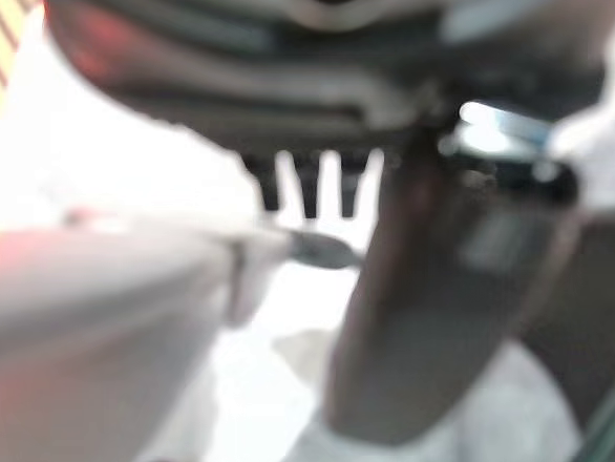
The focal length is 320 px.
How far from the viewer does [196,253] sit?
6.53 inches

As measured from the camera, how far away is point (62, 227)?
12.9 centimetres

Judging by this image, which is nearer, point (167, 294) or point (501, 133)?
point (501, 133)

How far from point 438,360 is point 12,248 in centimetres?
11.7

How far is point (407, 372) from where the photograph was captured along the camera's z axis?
6.8 cm

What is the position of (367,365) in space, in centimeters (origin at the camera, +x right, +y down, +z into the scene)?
(1.4, 3.2, 7.3)

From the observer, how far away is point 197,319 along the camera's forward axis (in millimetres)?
145

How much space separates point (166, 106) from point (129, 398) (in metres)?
0.098

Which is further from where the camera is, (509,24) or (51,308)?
(51,308)

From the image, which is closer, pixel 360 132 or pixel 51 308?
pixel 360 132

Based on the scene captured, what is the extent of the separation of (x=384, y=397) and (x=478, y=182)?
6.0 centimetres

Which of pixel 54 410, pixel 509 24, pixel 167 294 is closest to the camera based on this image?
pixel 509 24

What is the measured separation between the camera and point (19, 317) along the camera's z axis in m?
0.082

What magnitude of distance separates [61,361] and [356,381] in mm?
81

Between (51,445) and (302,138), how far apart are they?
0.339 feet

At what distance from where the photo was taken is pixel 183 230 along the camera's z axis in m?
0.181

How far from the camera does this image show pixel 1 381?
0.256 feet

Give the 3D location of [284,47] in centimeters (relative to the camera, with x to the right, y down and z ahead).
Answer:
(-0.3, -2.5, 4.6)

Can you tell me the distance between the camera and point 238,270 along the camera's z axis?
8.84 inches

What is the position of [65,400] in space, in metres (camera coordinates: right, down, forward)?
(-0.067, 0.047, 0.091)

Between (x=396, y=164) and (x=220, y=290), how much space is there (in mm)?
137

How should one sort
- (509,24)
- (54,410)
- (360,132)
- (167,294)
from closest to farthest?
(509,24) → (360,132) → (54,410) → (167,294)

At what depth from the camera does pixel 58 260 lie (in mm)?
101
